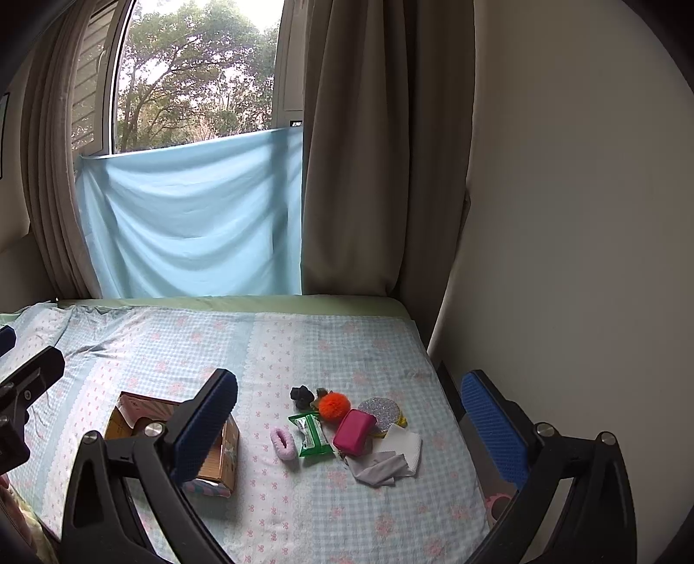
Could you estimate how far the point at (384, 271) is from the camera?
Answer:
36.6 inches from the camera.
Could you estimate how far the bed at (303, 342) is from the camera?
Answer:
30.3 inches from the camera.
Could you estimate how far the point at (307, 280) is from the camera?
Answer:
39.4 inches from the camera.
Could you estimate how far the point at (160, 261) is from the camera?
Answer:
40.5 inches from the camera.
Could you estimate how far the point at (220, 330) is from the camera?
Answer:
30.7 inches from the camera.
Could you estimate how far the point at (270, 444) is from the camera?
Answer:
19.7 inches from the camera.
